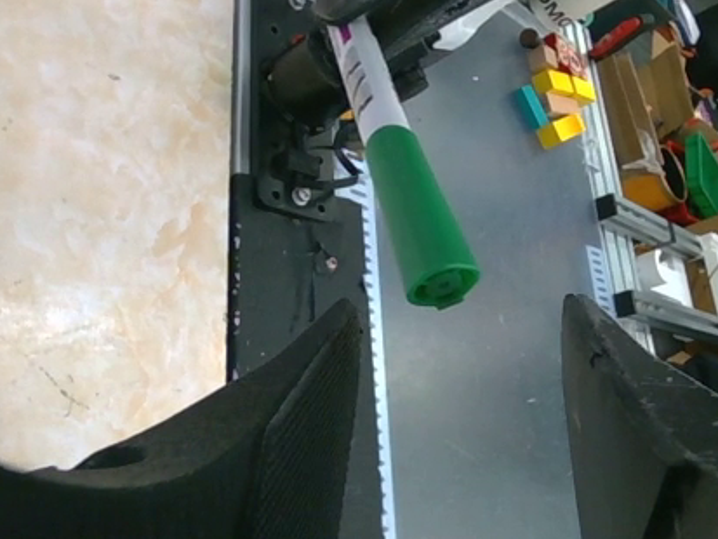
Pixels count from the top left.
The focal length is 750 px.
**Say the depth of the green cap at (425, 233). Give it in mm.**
It's roughly 122 mm from the lens.

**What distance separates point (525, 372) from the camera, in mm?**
I'd say 689 mm.

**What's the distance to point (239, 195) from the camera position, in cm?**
Its depth is about 52 cm.

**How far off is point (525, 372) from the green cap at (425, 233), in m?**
It's about 0.59 m.

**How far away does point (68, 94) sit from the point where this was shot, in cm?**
Estimated at 46 cm.

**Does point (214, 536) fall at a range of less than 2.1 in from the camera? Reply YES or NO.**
NO

